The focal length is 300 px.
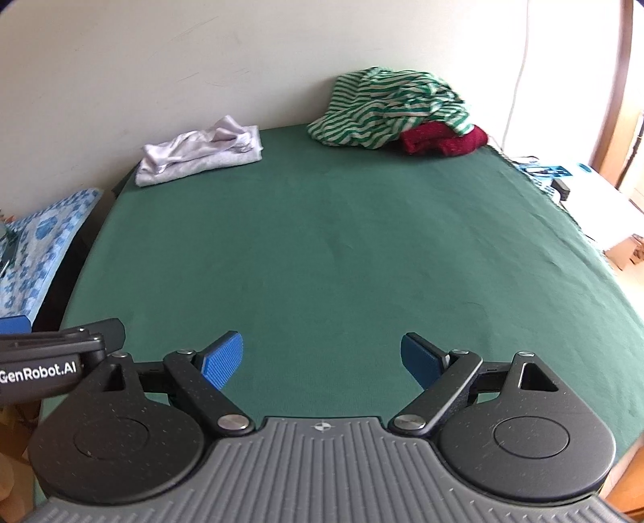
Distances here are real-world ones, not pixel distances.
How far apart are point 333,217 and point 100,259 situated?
1.136 ft

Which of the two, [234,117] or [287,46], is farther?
[234,117]

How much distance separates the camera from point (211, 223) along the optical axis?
15.38 inches

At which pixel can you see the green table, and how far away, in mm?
(322,250), 344 mm

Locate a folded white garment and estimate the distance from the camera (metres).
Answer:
(199, 151), 0.484 metres

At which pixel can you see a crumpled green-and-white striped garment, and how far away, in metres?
(389, 107), 0.497 metres

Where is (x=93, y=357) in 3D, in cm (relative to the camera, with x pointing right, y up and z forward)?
(-11.1, -4.3, 10.9)

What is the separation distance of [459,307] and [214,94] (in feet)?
2.039

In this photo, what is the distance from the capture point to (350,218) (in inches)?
15.02

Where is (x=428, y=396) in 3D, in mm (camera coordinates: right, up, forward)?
(27, -33, 69)

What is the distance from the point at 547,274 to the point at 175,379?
0.385 meters

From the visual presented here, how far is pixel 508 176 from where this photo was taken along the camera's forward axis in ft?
1.467

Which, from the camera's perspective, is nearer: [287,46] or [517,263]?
[517,263]

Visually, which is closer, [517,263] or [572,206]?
[517,263]

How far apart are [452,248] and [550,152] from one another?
0.902 meters

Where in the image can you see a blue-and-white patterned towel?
[36, 241]

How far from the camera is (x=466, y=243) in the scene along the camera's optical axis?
1.108 feet

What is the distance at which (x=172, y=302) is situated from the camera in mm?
301

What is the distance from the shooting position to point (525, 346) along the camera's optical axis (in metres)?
0.236

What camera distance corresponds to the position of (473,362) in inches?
3.35

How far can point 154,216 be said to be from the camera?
0.415 meters
